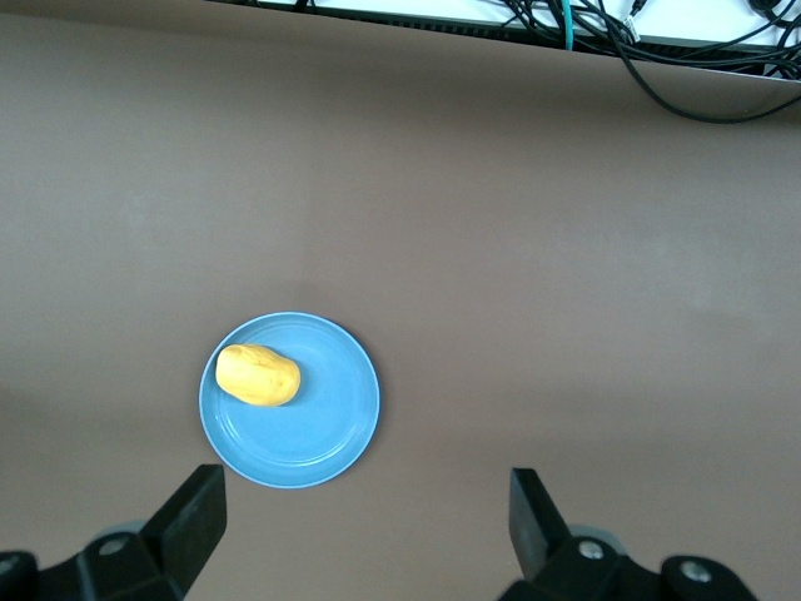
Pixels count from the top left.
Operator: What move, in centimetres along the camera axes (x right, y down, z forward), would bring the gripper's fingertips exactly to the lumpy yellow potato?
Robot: (-14.4, 1.6, 33.9)
